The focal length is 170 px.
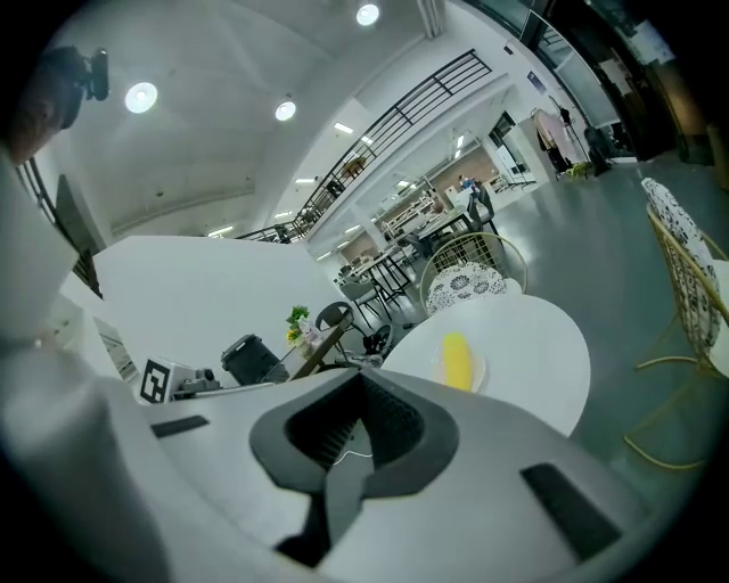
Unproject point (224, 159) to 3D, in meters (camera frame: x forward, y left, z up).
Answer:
(2.855, 3.328, 3.007)

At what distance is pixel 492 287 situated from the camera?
70.7cm

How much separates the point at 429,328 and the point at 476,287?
1.513 feet

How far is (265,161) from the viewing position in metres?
3.625

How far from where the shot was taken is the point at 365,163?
13.927 ft

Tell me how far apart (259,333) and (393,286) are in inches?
97.55

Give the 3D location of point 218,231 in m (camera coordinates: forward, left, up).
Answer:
(4.328, 4.621, 1.706)

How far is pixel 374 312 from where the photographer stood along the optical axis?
9.401ft

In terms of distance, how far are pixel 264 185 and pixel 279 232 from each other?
157.8 centimetres

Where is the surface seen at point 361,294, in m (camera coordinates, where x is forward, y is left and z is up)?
(2.278, 0.035, -0.117)

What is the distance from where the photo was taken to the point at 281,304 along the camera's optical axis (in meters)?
2.746

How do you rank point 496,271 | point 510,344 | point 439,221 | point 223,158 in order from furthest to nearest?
point 223,158, point 439,221, point 496,271, point 510,344

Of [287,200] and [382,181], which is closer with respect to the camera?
[382,181]

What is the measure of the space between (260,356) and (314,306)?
1526 mm

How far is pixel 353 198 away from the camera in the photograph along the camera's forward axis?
4557 millimetres

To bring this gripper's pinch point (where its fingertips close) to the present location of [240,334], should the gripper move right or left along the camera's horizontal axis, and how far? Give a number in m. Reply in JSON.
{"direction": "left", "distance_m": 1.693}

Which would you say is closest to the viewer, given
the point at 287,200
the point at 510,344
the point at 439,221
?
the point at 510,344

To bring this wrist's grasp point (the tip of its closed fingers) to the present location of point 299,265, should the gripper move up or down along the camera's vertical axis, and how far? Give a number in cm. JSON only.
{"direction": "up", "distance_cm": 47.2}

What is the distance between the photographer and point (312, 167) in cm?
436.1

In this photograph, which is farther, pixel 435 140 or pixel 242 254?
pixel 435 140

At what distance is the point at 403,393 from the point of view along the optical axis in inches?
2.86

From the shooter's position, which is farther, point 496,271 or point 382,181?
point 382,181

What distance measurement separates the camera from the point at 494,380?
0.804 feet

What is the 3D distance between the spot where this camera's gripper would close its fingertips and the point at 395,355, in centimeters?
45.3

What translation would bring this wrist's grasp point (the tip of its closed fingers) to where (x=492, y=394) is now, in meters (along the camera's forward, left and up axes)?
(0.120, -0.230, -0.136)

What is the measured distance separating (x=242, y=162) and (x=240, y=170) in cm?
26.2

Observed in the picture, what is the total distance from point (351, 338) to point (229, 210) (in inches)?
208.91
